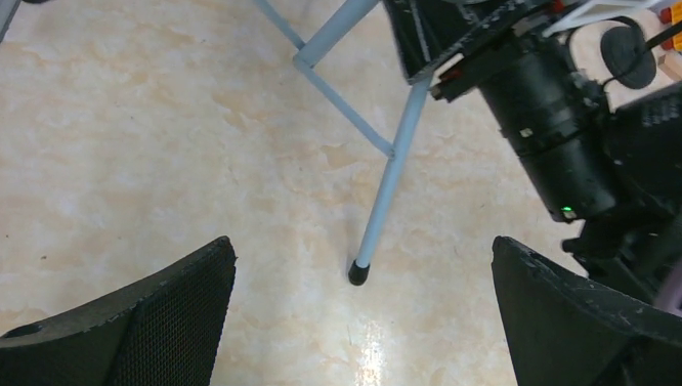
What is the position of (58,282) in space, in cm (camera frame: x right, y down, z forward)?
(-23.0, 7.3, 37.1)

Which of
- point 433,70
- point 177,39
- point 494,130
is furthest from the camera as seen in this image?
point 494,130

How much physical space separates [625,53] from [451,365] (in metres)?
0.58

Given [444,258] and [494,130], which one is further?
[494,130]

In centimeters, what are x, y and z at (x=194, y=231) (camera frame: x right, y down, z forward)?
(-13.5, 3.6, 41.6)

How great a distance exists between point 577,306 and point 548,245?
493mm

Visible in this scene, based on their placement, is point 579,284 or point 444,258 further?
point 444,258

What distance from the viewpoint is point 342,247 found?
460mm

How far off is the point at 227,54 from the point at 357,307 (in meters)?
0.30

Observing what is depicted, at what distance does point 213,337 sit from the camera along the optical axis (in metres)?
0.13

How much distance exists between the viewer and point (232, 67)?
1.553ft

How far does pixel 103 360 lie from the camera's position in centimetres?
7.6

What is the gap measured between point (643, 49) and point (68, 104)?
2.671 feet

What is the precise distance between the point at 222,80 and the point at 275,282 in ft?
0.70

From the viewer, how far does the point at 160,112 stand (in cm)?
43.5

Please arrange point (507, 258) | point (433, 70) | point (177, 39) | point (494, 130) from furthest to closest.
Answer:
point (494, 130)
point (177, 39)
point (433, 70)
point (507, 258)

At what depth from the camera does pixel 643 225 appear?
0.826 feet

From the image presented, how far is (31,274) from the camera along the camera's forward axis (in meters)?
0.37

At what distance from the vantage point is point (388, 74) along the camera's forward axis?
540 millimetres

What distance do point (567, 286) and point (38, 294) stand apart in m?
0.40

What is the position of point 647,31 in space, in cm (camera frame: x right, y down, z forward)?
(55.6, -29.3, 76.4)

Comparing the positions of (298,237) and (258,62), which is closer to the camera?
(298,237)

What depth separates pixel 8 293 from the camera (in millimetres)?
358
